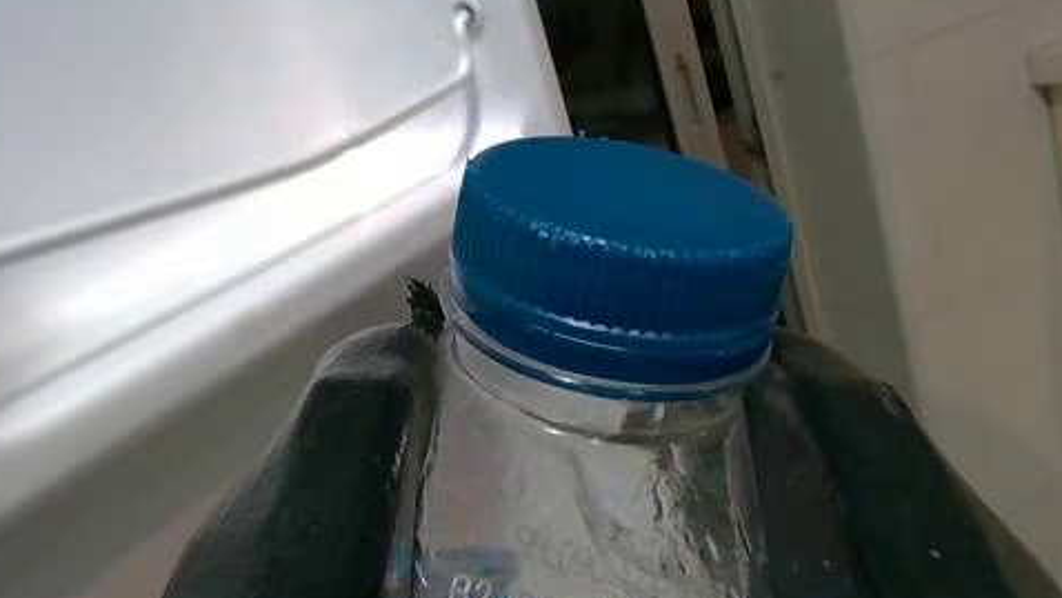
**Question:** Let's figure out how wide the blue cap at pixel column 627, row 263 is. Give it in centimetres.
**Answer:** Approx. 2.8 centimetres

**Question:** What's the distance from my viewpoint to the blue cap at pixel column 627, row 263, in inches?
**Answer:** Approx. 2.7 inches

